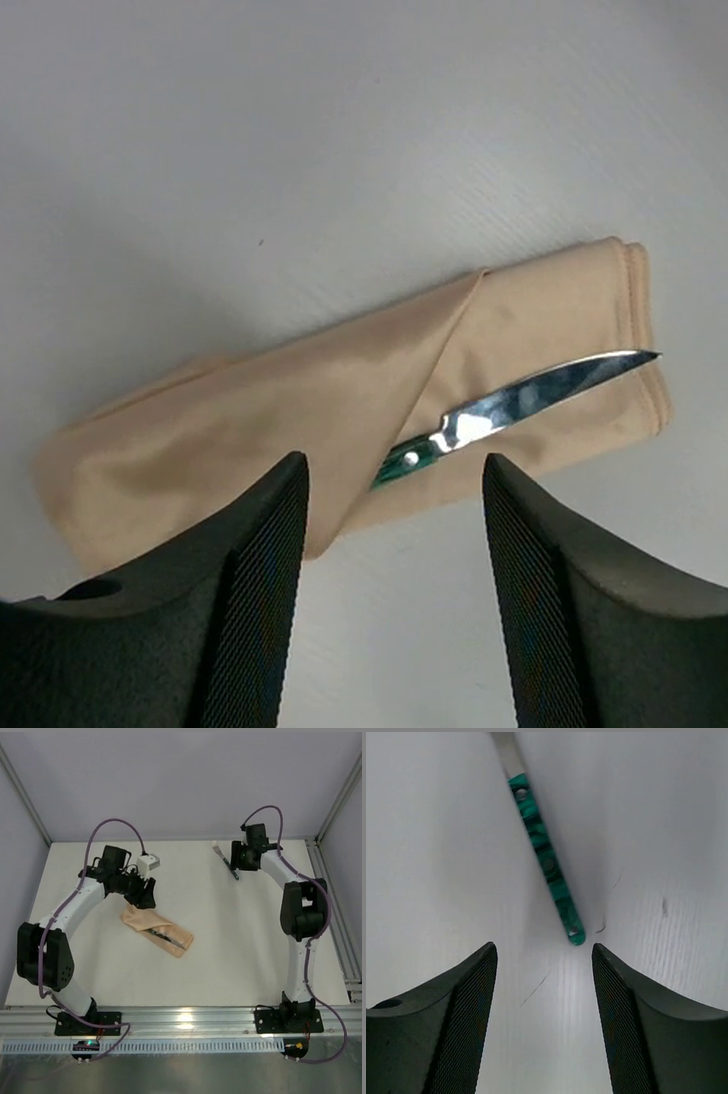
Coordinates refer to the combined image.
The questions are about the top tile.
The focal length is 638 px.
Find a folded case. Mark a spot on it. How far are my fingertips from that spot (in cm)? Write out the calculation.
Where the fingertips would meet: at (393, 470), depth ≈ 14.9 cm
Folded case: at (212, 438), depth ≈ 23.7 cm
Ahead = object depth - fingertip depth = 23.7 - 14.9 = 8.8 cm
Right of the fingertips ≈ -6.9 cm
Down from the fingertips ≈ -0.1 cm
Straight-line distance = √(ahead² + right² + down²) = √(8.8² + (-6.9)² + (-0.1)²) = 11.2 cm
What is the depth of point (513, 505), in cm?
11.5
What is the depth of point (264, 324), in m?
0.268
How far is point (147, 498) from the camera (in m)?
0.231
